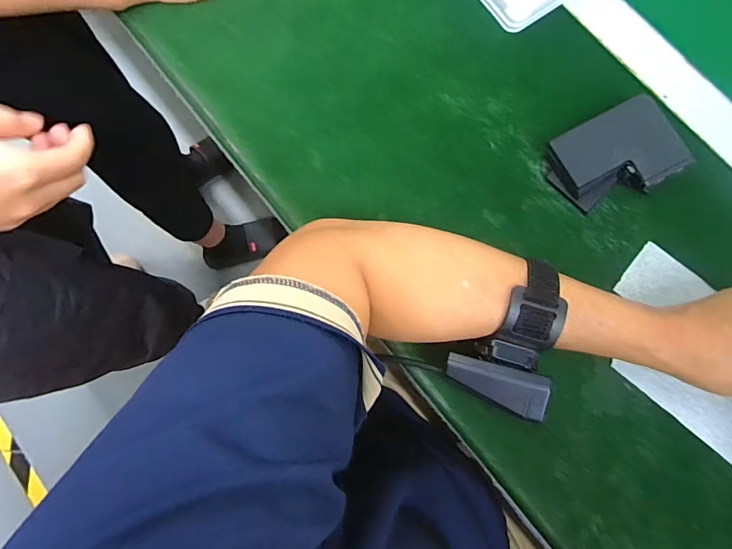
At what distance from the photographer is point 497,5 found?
1.111ft

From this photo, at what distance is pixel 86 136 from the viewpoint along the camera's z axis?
303 mm

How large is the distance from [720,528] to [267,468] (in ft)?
1.105

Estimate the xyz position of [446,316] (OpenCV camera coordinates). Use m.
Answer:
(0.050, 0.026, 0.256)

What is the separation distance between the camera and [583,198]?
1.048 ft

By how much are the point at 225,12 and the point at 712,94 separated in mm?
423

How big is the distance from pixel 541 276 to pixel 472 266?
0.151 ft

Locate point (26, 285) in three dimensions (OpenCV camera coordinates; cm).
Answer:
(-39.4, 1.3, 49.6)

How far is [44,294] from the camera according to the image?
518mm

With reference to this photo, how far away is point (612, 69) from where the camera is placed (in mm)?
342

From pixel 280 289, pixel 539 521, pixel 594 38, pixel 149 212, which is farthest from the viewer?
pixel 149 212

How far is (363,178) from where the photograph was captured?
334 millimetres

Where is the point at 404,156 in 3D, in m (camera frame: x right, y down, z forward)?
(0.032, -0.096, 0.335)

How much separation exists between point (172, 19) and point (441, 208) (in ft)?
0.916

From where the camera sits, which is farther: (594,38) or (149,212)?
(149,212)

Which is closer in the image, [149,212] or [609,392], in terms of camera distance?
[609,392]

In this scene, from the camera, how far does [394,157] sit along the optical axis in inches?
13.23

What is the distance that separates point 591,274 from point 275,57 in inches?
12.37

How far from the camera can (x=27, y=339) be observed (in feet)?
1.653

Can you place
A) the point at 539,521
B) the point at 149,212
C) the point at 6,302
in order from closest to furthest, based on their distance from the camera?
1. the point at 539,521
2. the point at 6,302
3. the point at 149,212

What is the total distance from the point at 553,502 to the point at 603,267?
0.179 m

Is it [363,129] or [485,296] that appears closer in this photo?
[485,296]

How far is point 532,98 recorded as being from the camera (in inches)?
13.36
